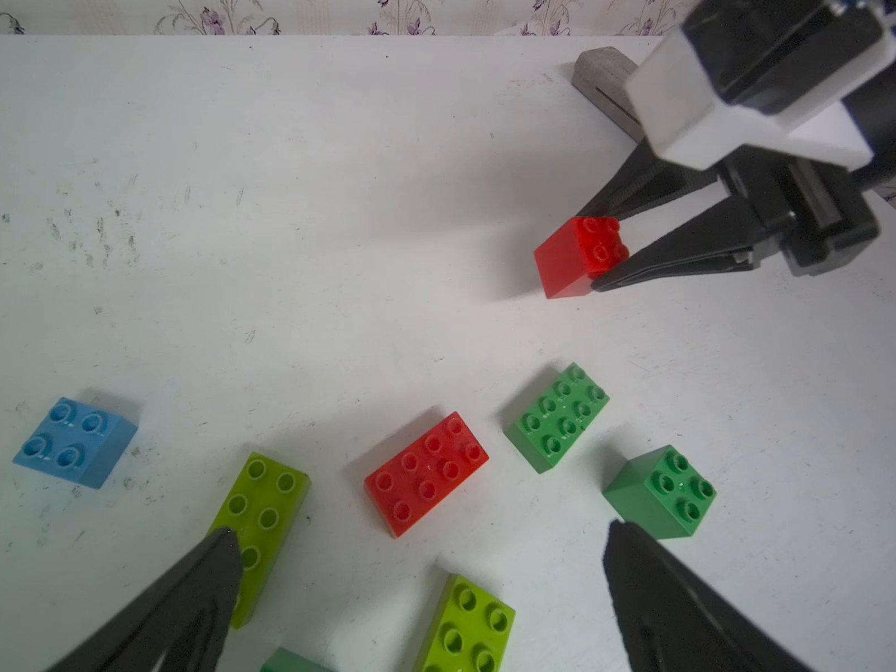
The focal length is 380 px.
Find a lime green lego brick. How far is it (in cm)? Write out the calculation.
Pixel: (465, 645)
Edge pixels: (432, 621), (505, 647)
Size in the image = √((505 − 432)² + (647 − 621)²) = 77 px
True size ≈ 3.5 cm
Depth = focal length × true size ÷ size in the image = 380 × 3.5 ÷ 77 = 17.3 cm
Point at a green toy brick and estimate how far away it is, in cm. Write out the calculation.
Pixel: (562, 414)
Edge pixels: (523, 454), (595, 383)
Size in the image = √((595 − 523)² + (454 − 383)²) = 101 px
True size ≈ 6.4 cm
Depth = focal length × true size ÷ size in the image = 380 × 6.4 ÷ 101 = 24.1 cm
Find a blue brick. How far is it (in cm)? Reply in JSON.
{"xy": [80, 439], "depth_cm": 18.1}
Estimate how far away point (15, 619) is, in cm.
16.1
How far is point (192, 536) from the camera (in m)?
0.186
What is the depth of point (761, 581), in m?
0.224
